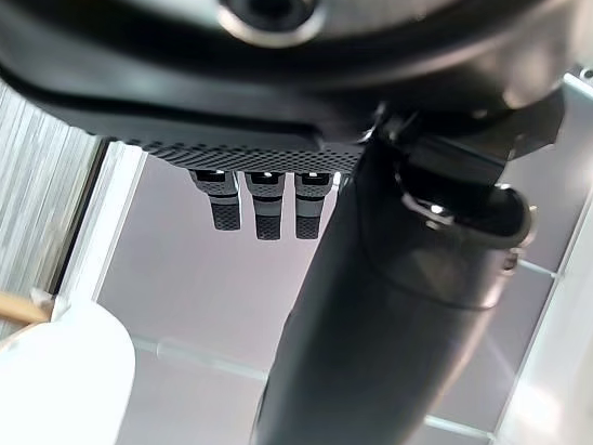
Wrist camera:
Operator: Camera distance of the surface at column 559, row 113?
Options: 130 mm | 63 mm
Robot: 63 mm
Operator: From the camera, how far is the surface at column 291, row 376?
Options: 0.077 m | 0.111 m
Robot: 0.077 m
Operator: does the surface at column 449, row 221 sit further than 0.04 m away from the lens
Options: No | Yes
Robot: Yes
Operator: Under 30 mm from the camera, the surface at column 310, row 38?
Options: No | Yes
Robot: No
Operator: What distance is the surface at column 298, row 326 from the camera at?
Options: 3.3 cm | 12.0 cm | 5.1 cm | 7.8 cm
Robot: 7.8 cm
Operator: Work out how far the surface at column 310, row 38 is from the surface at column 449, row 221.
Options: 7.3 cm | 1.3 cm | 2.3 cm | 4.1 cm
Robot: 4.1 cm
